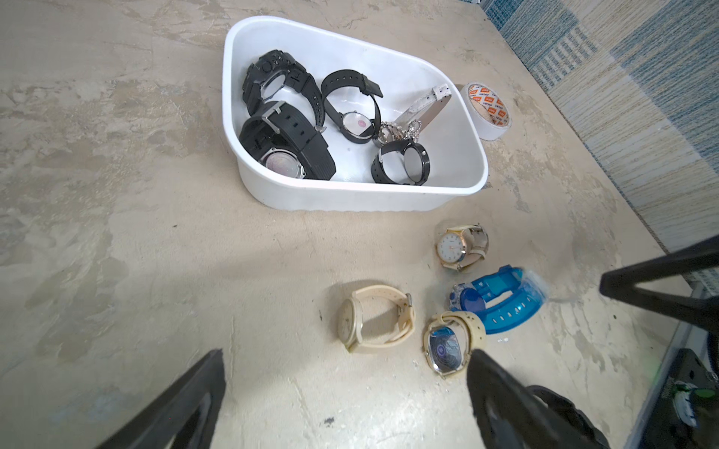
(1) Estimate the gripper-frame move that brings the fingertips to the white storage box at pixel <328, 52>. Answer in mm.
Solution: left by 19 mm / up by 113 mm / forward by 234 mm
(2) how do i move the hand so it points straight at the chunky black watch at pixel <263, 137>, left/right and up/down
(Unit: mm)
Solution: left by 65 mm / up by 52 mm
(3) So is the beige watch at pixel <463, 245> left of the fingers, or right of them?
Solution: right
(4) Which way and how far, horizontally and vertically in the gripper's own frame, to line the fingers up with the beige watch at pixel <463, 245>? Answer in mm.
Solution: right by 112 mm / down by 44 mm
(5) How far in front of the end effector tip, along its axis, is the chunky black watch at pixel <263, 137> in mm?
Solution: 137 mm
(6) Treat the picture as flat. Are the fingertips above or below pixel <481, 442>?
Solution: above
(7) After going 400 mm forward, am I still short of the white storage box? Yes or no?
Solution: no
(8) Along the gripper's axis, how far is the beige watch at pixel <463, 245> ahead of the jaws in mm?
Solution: 143 mm
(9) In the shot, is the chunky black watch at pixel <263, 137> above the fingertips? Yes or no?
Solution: yes
